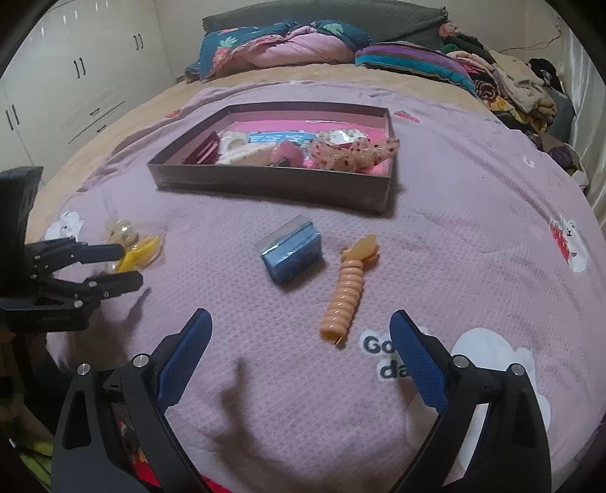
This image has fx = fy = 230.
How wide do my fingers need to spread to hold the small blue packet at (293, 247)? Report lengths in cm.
4.3
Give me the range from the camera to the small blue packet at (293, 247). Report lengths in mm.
158
